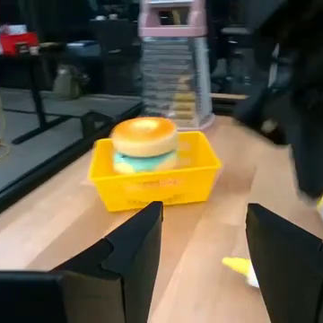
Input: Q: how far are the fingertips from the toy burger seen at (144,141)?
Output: 23.4 cm
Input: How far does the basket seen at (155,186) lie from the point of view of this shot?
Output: 34.1 cm
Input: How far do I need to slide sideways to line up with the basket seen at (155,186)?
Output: left by 3.5 cm
